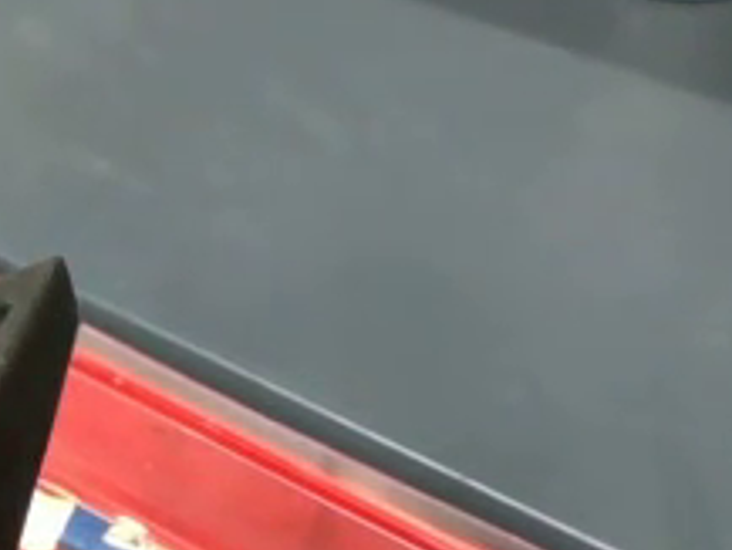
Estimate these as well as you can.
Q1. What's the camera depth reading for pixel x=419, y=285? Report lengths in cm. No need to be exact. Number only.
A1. 27

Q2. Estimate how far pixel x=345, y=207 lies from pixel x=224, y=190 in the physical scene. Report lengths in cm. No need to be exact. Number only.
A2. 3

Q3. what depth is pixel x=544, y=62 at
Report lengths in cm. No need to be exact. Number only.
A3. 32

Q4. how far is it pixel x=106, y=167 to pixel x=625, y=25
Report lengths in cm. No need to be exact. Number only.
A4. 15

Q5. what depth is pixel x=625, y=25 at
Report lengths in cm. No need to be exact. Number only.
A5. 32

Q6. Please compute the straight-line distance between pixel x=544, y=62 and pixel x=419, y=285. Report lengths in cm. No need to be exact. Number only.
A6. 9

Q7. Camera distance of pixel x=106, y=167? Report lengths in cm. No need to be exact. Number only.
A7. 30

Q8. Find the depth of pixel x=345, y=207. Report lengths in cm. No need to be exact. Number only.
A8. 29

